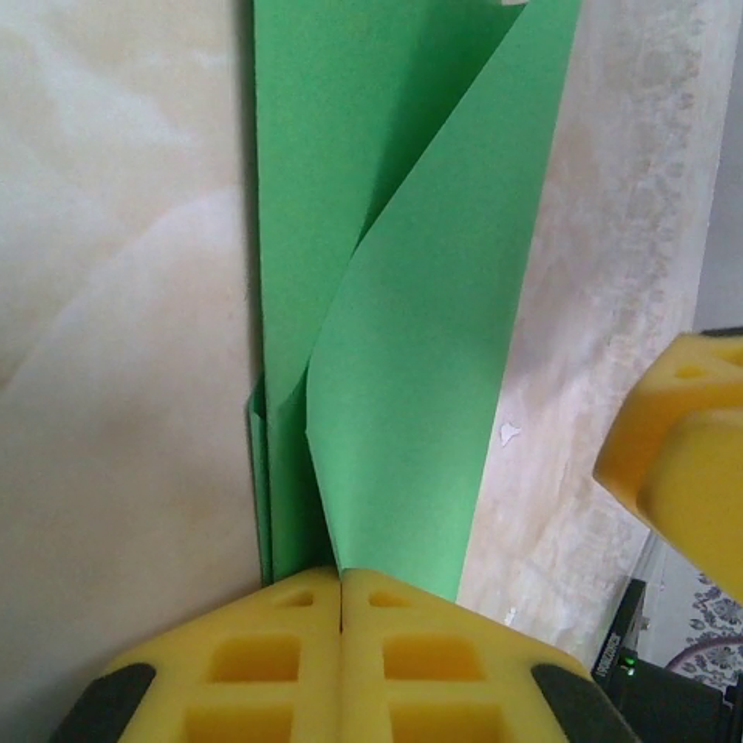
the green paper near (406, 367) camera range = 10 centimeters
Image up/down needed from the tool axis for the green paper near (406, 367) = up
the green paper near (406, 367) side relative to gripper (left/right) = right
